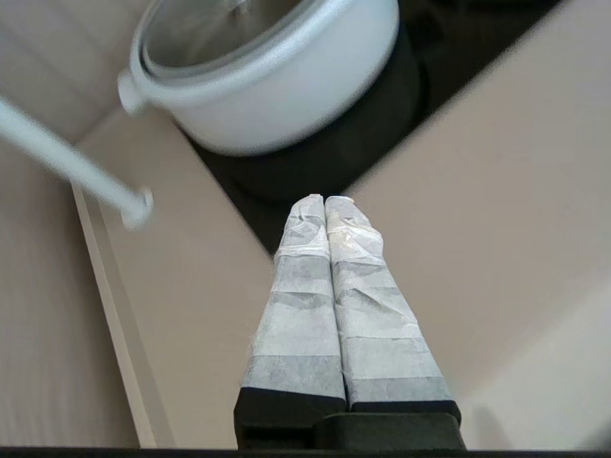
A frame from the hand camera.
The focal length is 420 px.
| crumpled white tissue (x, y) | Can't see any crumpled white tissue. |
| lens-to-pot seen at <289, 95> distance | 42.1 centimeters. |
